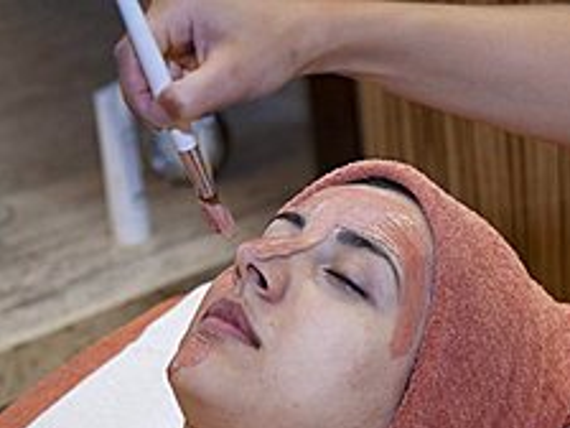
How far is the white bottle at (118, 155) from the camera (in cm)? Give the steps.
Edge pixels: (111, 83), (132, 246)
True span ≈ 26.0 cm
Apparent span = √((132 - 111)² + (246 - 83)²) = 164 px
Focal length ≈ 1720 px
Distance = focal length · true span / apparent span = 1720 · 26.0 / 164 = 272.7 cm
